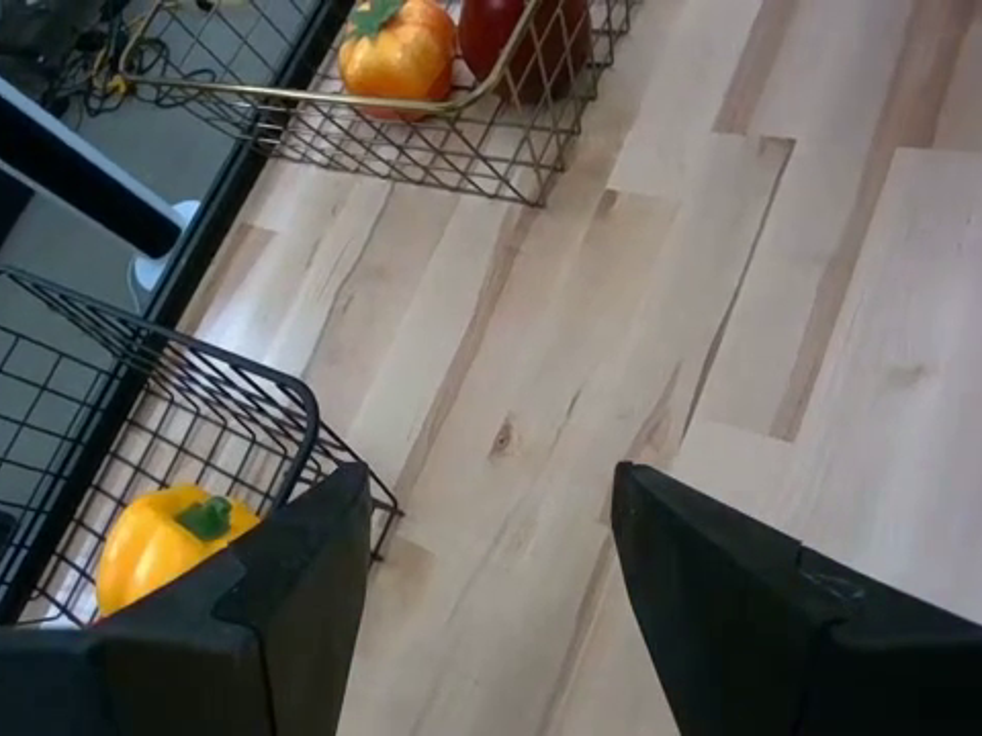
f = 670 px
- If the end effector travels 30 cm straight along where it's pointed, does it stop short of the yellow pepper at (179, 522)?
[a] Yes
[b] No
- b
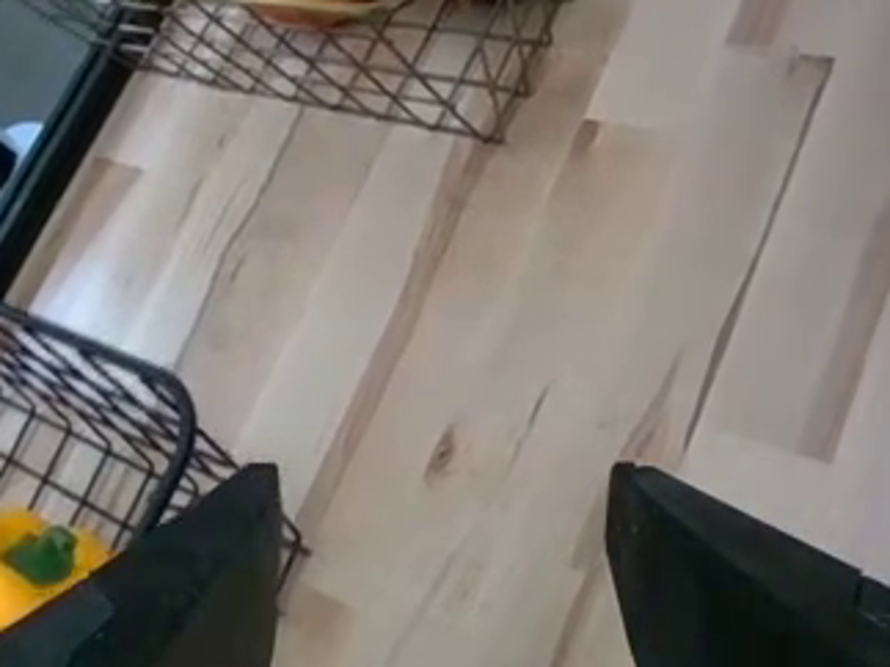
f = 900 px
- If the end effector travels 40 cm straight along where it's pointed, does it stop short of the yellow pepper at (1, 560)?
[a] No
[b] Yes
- a
